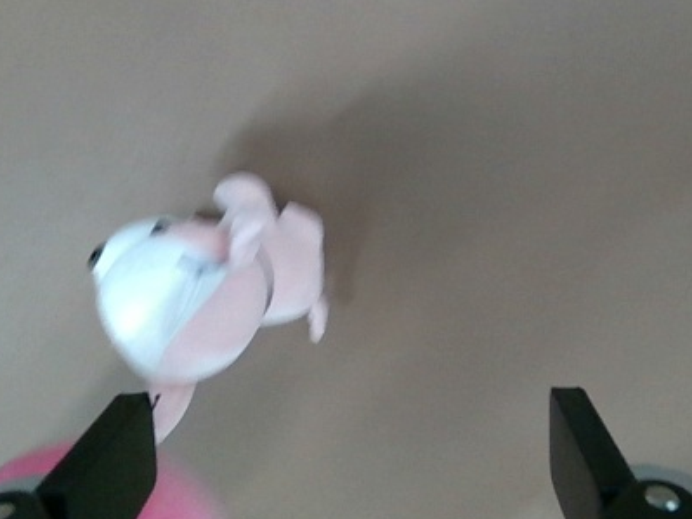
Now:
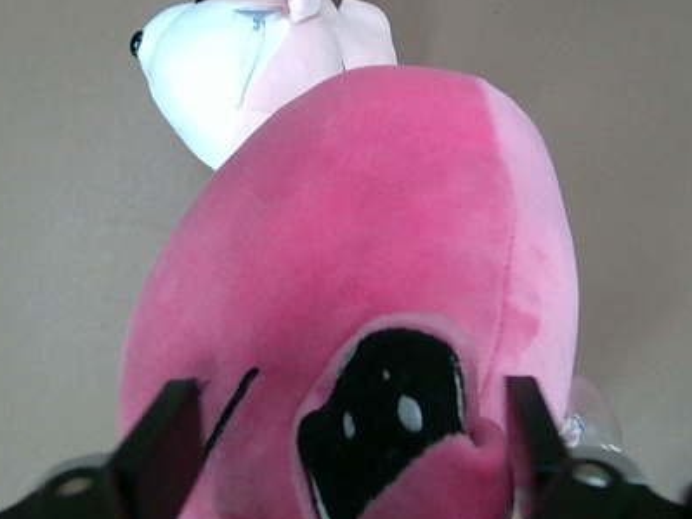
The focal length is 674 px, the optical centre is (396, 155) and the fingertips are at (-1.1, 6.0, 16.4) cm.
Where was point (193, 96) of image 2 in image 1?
[132, 322]
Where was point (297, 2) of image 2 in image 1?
[237, 260]
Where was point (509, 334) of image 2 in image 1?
out of view
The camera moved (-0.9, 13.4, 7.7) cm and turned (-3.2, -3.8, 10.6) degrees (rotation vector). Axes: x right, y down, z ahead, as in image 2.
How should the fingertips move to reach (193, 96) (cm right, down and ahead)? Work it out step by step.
In image 1: (132, 322)
Lens distortion: small
With the camera's turn undone = (132, 322) rotated by (3.2, 3.8, -10.6) degrees = (216, 319)
Shift in y = 319 - 96 = 223 px
Pixels from centre = 319 - 155 = 164 px
Depth = (focal length * move down - pixels from centre * move ahead) / shift = (674 * 13.4 - 164 * 7.7) / 223 = (9031.6 - 1262.8) / 223 = 7768.8 / 223 = 34.8 cm
Right of the camera = (x - centre x) * depth / focal length = (193 - 396) * 34.8 / 674 = -10.5 cm
Down from the camera = (y - centre y) * depth / focal length = (96 - 155) * 34.8 / 674 = -3.0 cm
Offset = (right, down, depth) - fingertips = (-10.5, -3.0, 34.8) - (-1.1, 6.0, 16.4) = (-9.4, -9.0, 18.4) cm
Between the fingers? no
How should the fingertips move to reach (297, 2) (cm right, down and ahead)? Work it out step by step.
In image 1: (237, 260)
Lens distortion: small
With the camera's turn undone = (237, 260) rotated by (3.2, 3.8, -10.6) degrees = (302, 244)
Shift in y = 244 - 2 = 242 px
Pixels from centre = 244 - 155 = 89 px
Depth = (focal length * move down - pixels from centre * move ahead) / shift = (674 * 13.4 - 89 * 7.7) / 242 = (9031.6 - 685.3) / 242 = 8346.3 / 242 = 34.5 cm
Right of the camera = (x - centre x) * depth / focal length = (297 - 396) * 34.5 / 674 = -5.1 cm
Down from the camera = (y - centre y) * depth / focal length = (2 - 155) * 34.5 / 674 = -7.8 cm
Offset = (right, down, depth) - fingertips = (-5.1, -7.8, 34.5) - (-1.1, 6.0, 16.4) = (-4.0, -13.8, 18.1) cm
Between the fingers? no
